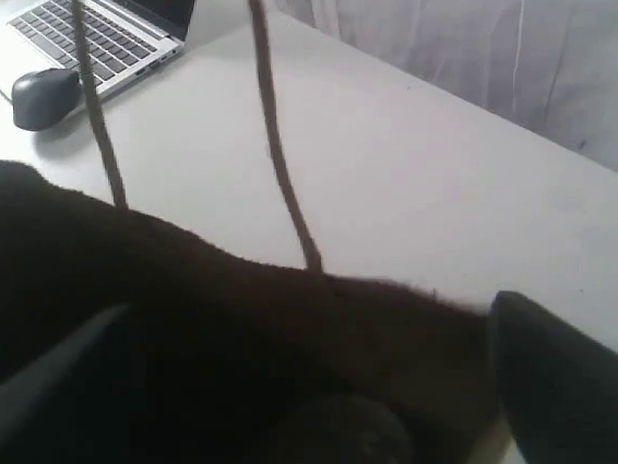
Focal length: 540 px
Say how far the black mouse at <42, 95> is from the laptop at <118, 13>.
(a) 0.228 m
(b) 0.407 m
a
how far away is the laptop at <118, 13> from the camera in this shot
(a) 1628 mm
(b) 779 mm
b
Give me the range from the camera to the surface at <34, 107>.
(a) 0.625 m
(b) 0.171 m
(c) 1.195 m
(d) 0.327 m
a
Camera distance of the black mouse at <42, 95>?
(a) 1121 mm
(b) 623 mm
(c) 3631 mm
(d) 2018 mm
b
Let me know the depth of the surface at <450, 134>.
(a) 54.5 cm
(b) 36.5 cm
a
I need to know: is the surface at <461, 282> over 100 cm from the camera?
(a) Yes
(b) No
b
